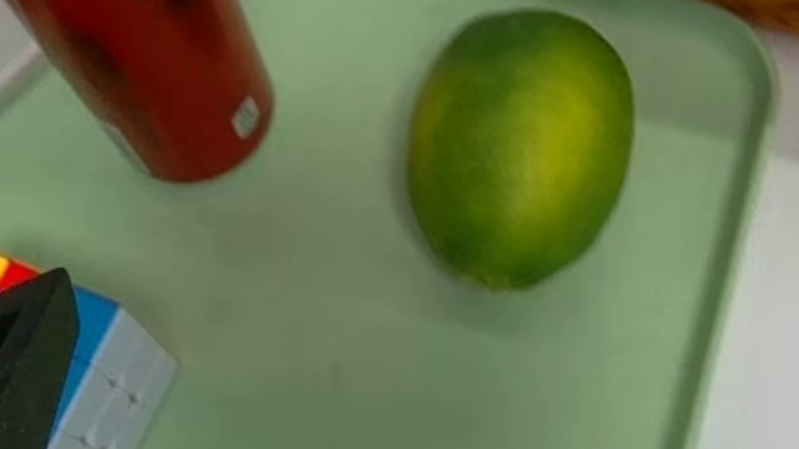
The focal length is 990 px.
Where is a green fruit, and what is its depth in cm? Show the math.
Pixel: (524, 113)
Opposite edges: (502, 287), (537, 11)
Size in pixels = sqrt((537 - 502)**2 + (287 - 11)**2) = 278 px
Real size ~ 7.8 cm
Depth = focal length * real size / size in pixels = 990 * 7.8 / 278 = 27.8 cm
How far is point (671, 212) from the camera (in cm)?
31.8
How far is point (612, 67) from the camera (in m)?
0.278
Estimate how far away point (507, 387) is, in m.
0.306
